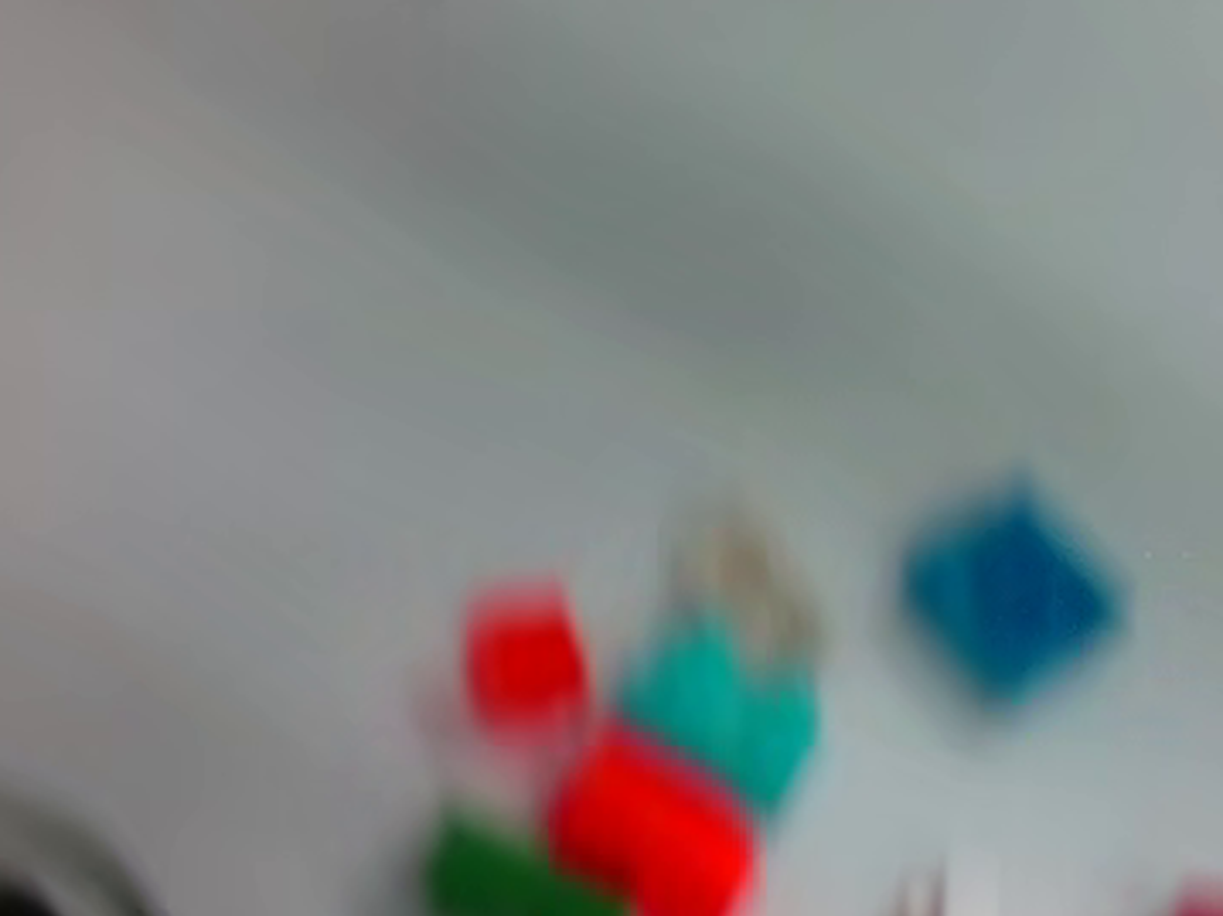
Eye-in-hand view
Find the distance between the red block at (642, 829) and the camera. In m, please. Around 0.311 m
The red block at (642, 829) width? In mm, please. Around 21 mm
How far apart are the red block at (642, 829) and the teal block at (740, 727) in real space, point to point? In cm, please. Around 2.3 cm
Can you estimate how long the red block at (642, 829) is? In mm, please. Around 30 mm
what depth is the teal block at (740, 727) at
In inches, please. Around 12.7 in
